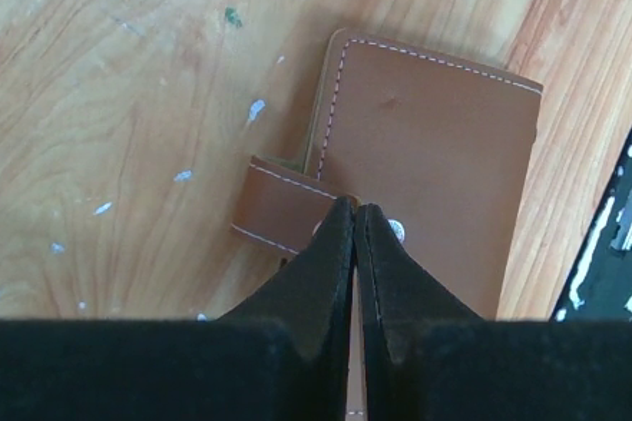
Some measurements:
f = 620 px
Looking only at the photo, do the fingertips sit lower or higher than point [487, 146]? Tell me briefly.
The fingertips are lower in the photo.
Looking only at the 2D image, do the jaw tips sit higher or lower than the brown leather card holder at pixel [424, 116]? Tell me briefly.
In the 2D image, the jaw tips appear lower than the brown leather card holder at pixel [424, 116].
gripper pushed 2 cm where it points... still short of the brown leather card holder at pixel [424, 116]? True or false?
true
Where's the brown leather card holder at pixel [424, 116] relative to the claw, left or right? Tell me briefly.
Right, judging by the image.
